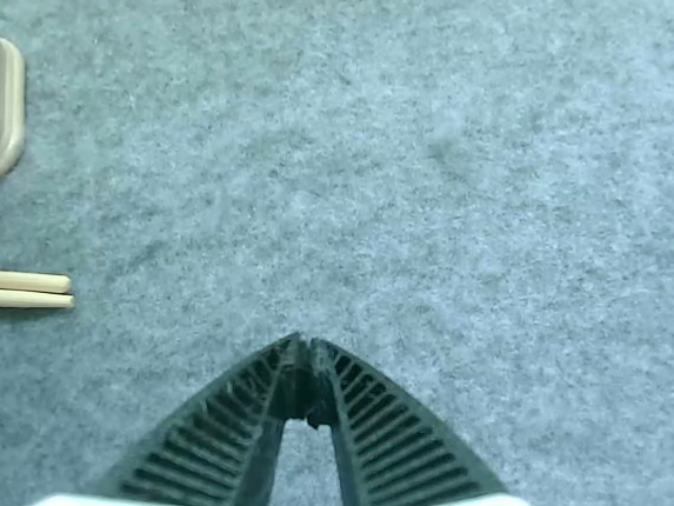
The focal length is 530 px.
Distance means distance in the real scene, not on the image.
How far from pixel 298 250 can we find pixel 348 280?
0.069 ft

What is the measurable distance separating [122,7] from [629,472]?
0.262m

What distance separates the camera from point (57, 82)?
21.6cm

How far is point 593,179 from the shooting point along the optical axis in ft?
0.650

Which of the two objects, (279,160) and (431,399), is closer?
(431,399)

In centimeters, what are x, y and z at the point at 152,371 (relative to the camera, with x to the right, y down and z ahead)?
(-5.7, 3.7, 16.7)

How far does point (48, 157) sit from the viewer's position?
201 mm

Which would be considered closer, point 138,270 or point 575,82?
point 138,270

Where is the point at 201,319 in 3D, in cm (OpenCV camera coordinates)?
(-4.4, 2.2, 17.4)

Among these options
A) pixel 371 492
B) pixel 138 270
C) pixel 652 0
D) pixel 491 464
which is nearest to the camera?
pixel 371 492

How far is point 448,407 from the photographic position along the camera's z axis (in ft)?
0.535

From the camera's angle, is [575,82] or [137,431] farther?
[575,82]

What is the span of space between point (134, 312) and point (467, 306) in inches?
4.31

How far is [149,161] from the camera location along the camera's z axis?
200 mm

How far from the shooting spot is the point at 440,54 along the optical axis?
224mm

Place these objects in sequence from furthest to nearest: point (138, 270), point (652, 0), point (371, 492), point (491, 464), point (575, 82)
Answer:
point (652, 0) → point (575, 82) → point (138, 270) → point (491, 464) → point (371, 492)

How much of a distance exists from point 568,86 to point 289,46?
117 millimetres

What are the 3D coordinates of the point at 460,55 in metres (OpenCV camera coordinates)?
(0.053, -0.084, 0.224)

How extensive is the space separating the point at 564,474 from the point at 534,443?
0.011m

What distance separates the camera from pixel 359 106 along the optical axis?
211mm

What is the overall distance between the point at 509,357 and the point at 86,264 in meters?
0.144

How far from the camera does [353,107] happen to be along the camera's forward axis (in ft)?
0.693

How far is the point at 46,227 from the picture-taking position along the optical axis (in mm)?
188
